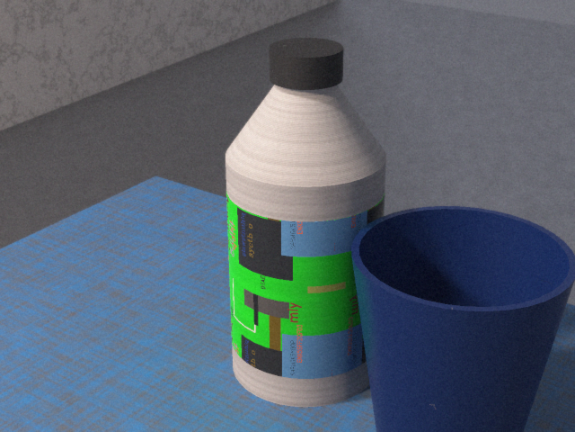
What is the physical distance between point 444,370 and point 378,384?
1.46 inches

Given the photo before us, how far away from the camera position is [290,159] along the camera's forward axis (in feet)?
1.186

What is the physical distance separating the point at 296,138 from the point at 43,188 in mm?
2622

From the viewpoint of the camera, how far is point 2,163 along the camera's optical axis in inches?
120.36

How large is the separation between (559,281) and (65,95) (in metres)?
3.397

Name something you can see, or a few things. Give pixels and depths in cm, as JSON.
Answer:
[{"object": "bottle", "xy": [300, 230], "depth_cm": 36.7}]

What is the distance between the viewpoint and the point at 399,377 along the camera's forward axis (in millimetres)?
345

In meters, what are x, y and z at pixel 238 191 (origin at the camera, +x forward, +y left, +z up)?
(0.375, 0.020, 0.010)

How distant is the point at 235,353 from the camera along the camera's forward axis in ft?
1.371

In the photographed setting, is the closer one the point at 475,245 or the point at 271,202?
the point at 271,202

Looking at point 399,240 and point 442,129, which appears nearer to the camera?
point 399,240

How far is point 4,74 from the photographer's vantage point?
10.810 feet

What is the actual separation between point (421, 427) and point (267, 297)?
8.3cm

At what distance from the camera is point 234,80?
3.870 m

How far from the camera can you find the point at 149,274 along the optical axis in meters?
0.513

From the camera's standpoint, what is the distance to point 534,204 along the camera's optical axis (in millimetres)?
2749

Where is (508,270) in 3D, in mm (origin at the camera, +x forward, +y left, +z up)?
(385, -93, -23)

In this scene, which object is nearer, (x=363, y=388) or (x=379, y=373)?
(x=379, y=373)
